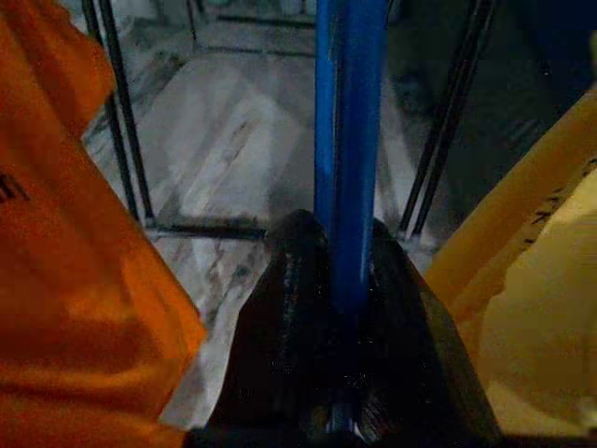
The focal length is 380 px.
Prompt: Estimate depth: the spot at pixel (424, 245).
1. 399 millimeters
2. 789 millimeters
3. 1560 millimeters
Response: 2.

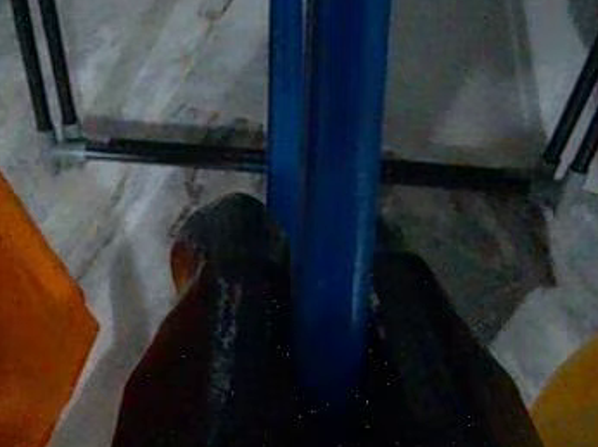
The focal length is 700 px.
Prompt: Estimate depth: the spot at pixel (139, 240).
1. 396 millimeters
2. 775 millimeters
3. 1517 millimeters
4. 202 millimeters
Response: 2.

